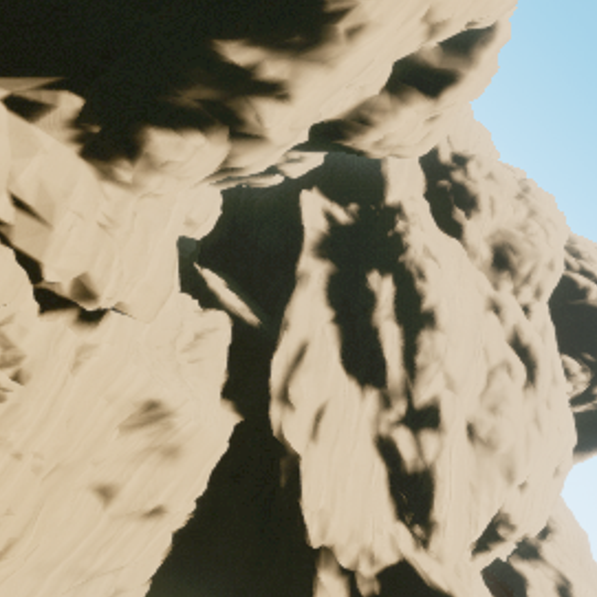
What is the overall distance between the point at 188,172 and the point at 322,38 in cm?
590

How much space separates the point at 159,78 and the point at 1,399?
33.8ft

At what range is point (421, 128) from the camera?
3100 cm

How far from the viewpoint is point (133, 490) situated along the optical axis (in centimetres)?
2700

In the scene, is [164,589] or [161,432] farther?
[164,589]

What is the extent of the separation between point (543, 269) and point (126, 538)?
35629 millimetres

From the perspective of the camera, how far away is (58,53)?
825 inches

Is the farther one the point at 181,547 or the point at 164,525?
the point at 181,547

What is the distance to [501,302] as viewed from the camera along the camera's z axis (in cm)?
4750

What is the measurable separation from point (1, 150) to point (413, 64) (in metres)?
17.5

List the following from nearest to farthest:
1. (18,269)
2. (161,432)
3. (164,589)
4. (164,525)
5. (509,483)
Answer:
(18,269), (161,432), (164,525), (164,589), (509,483)

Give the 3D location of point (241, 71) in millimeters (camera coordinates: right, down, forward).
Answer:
(-1633, -6856, 22100)

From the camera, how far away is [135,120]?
72.1 ft

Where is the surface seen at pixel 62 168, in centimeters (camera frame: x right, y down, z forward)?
(-664, -366, 2109)

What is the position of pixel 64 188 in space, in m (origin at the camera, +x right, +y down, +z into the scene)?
(-6.52, -3.07, 20.87)

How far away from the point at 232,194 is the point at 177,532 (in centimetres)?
2325

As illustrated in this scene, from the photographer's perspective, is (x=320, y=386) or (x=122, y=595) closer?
(x=122, y=595)

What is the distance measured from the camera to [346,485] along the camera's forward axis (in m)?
35.0

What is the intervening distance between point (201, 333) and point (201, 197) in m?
8.32

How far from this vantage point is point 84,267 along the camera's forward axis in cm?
2094

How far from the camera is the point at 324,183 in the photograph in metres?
46.1

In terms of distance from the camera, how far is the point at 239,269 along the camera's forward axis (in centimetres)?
4423

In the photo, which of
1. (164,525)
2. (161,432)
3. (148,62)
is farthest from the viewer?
(164,525)
